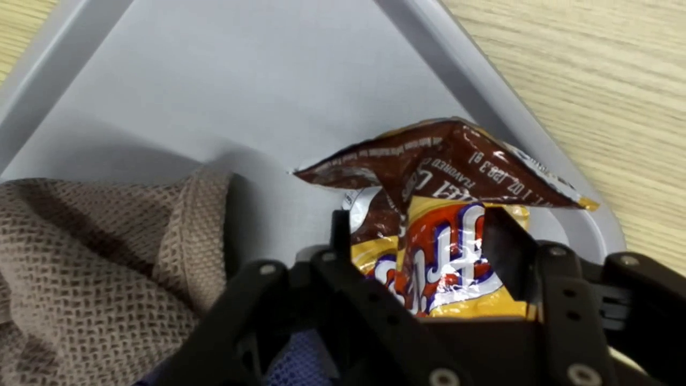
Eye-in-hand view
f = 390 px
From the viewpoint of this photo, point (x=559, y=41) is 0.18m away.
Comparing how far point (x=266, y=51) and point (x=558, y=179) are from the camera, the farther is point (x=266, y=51).
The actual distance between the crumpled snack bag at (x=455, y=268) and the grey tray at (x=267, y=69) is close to 0.14m.
